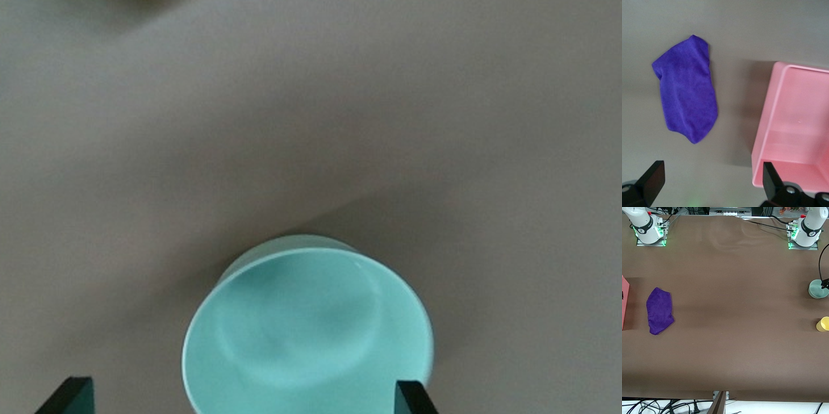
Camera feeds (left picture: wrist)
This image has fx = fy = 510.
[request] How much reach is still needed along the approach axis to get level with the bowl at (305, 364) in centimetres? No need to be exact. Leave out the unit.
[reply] 12
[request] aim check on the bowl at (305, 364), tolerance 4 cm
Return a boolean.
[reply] false
